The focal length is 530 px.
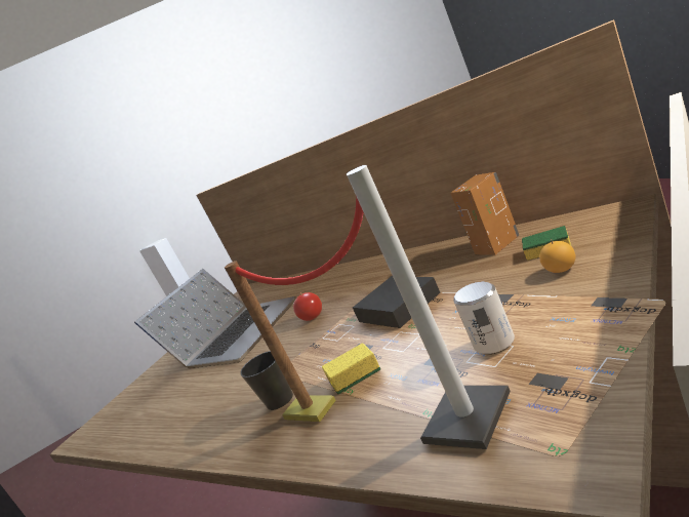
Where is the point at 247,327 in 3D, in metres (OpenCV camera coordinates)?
(-0.289, 0.206, 1.554)

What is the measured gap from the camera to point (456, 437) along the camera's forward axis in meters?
0.769

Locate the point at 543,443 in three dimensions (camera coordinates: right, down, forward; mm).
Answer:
(262, 244, 714)

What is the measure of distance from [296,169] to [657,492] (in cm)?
145.1

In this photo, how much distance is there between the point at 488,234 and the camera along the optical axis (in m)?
1.294

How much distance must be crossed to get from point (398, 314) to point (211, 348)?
0.636 m

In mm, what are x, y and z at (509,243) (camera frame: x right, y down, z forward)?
(405, -37, 1334)

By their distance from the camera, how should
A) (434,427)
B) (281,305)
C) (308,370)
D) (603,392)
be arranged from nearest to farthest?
(603,392) → (434,427) → (308,370) → (281,305)

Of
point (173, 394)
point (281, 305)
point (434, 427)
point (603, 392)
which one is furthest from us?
point (281, 305)

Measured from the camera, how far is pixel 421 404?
896 mm

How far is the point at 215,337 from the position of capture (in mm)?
1595

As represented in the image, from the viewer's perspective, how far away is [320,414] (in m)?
0.975

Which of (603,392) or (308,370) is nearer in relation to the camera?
(603,392)

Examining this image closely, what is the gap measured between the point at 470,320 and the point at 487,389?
0.131m

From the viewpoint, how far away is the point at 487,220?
1.291 metres

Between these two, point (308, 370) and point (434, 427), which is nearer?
point (434, 427)

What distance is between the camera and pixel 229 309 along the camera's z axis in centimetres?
169.6

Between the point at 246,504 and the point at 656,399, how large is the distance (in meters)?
1.690

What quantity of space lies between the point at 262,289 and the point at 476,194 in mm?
897

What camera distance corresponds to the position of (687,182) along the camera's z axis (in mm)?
757

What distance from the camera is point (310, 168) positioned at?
5.428 feet

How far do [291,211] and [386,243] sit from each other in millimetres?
1092

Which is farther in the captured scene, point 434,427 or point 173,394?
point 173,394
